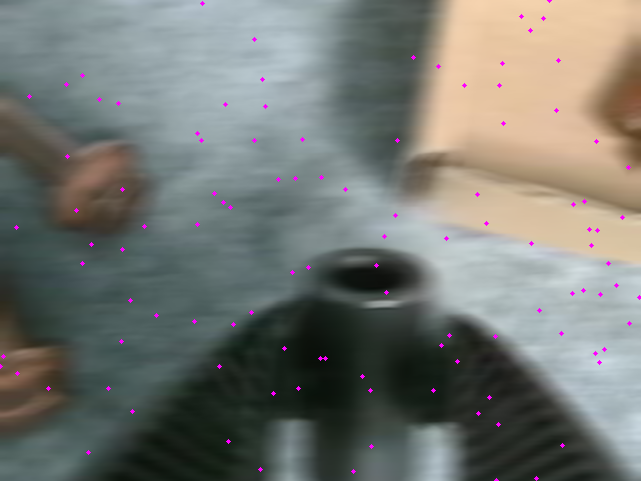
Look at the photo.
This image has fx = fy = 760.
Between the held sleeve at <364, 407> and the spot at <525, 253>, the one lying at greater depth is the spot at <525, 253>.
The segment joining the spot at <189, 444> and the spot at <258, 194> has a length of 7.4 cm.
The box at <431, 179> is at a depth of 13.0 cm.
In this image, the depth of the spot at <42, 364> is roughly 14.4 cm.
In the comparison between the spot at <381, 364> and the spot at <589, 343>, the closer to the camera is the spot at <381, 364>.
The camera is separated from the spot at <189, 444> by 9.5 cm.
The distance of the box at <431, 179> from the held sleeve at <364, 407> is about 4.0 cm.
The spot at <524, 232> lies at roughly 15.1 cm from the camera.
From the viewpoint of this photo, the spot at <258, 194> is 16.1 cm away.
